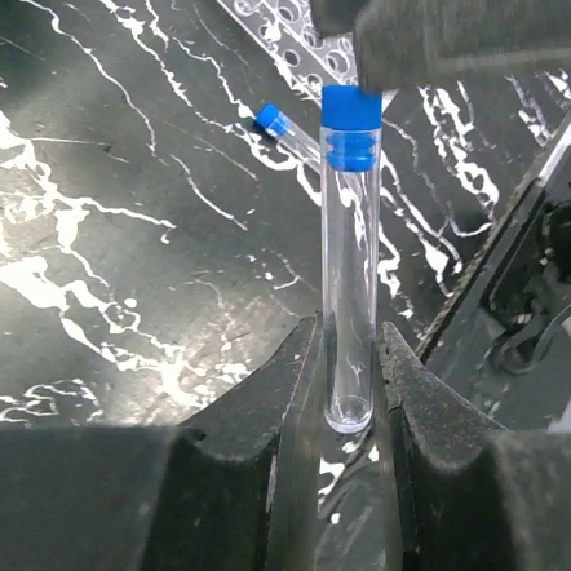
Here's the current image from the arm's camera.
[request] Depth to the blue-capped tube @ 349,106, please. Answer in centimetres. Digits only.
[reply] 11.1
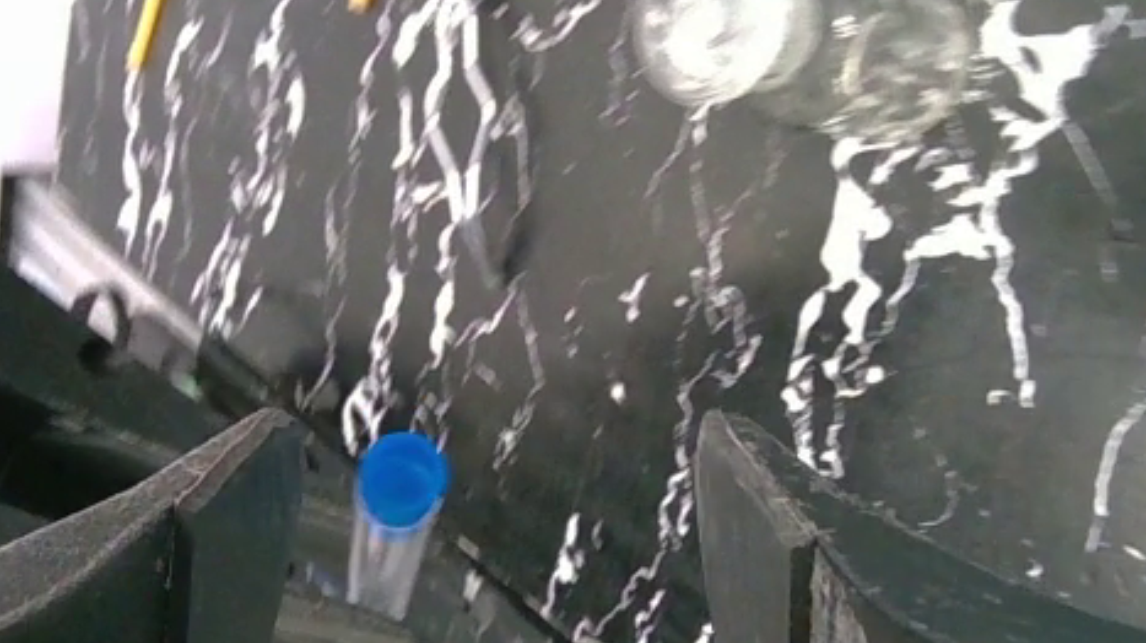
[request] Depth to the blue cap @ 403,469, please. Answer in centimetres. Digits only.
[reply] 15.9
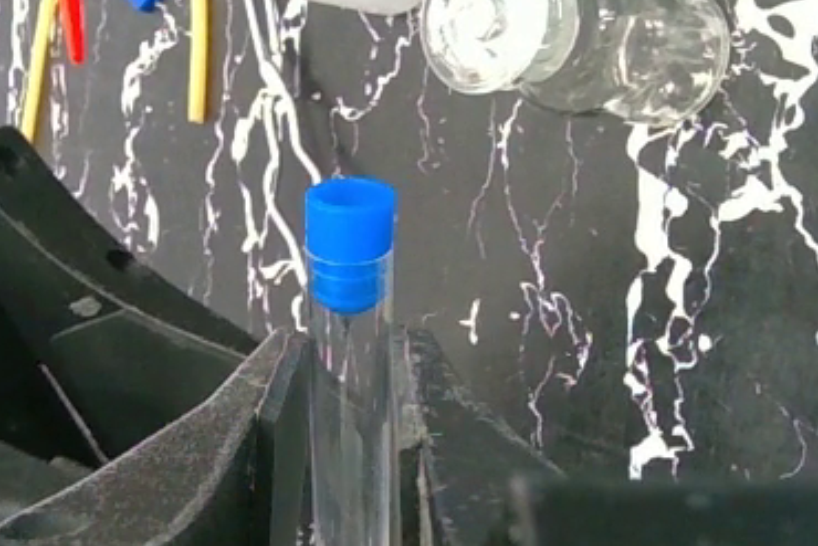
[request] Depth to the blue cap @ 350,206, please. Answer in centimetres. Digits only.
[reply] 13.4
